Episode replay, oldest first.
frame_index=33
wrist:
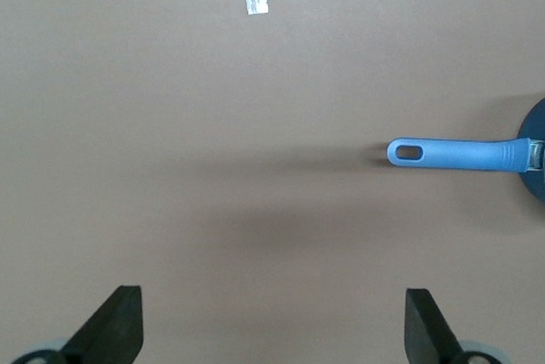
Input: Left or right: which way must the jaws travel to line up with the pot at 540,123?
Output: Confirmed: right.
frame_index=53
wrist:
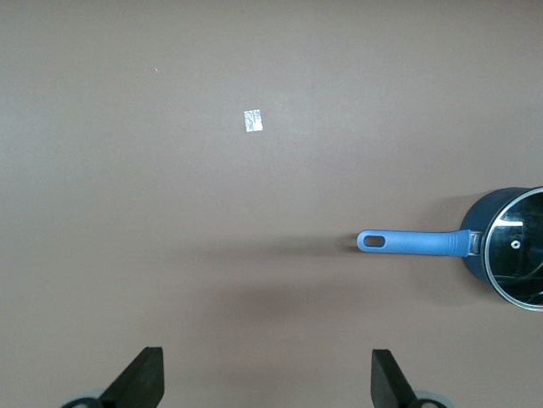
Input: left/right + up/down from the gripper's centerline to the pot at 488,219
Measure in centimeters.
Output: Translate 28 cm right and 4 cm up.
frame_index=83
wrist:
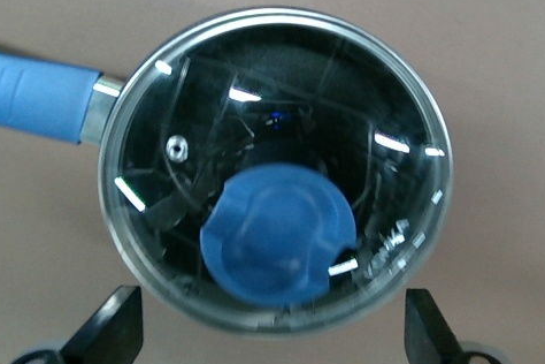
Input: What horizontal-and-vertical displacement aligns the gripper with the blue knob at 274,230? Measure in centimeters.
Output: 0 cm left and 2 cm up, roughly.
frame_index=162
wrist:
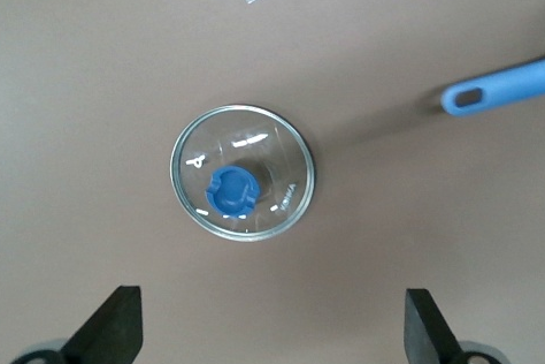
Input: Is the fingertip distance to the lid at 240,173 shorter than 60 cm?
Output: yes
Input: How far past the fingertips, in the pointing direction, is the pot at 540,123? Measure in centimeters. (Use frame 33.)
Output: 35 cm.
